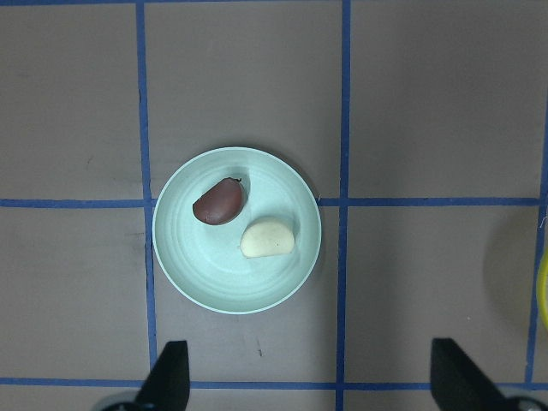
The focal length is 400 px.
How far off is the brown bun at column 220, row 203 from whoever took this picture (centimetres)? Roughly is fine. 45 centimetres
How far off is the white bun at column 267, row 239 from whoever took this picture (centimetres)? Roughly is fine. 45 centimetres
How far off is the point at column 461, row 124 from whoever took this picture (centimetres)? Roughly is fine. 48 centimetres
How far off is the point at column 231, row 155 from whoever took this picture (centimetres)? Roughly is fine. 47 centimetres
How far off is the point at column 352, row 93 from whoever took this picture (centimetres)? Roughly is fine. 47 centimetres
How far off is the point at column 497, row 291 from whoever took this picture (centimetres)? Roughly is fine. 50 centimetres
